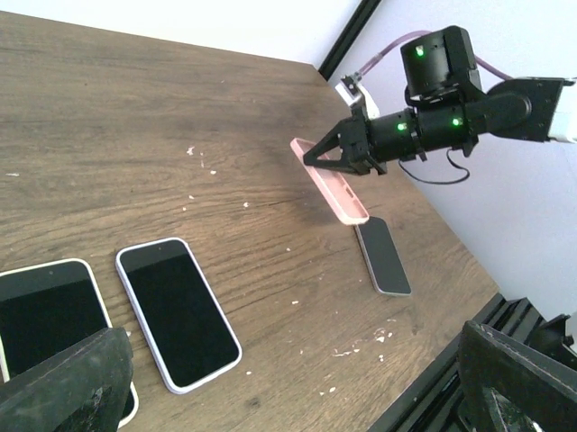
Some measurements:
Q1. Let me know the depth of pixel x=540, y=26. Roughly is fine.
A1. 634 mm

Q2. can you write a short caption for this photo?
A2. a black robot arm holds a pink, frame-like case over a wooden table with several dark-screened devices on it.

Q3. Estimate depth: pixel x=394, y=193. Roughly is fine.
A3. 722 mm

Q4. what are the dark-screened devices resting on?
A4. they're lying on a brown wooden tabletop.

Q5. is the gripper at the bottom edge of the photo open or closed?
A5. it's open, with its two dark fingers spread far apart.

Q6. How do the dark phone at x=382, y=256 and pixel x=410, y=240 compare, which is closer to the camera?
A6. the dark phone at x=382, y=256

